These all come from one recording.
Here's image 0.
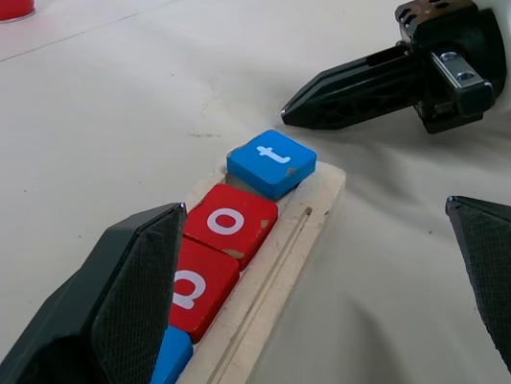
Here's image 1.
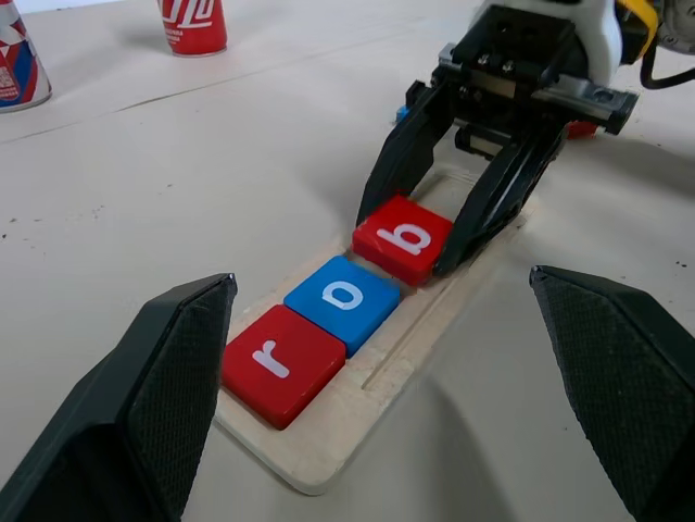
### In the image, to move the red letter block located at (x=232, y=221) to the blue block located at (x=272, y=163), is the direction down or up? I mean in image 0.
Up.

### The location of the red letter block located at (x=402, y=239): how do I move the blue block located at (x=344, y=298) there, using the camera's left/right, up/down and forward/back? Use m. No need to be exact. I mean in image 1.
Right: 0.02 meters; up: 0.02 meters; forward: 0.01 meters.

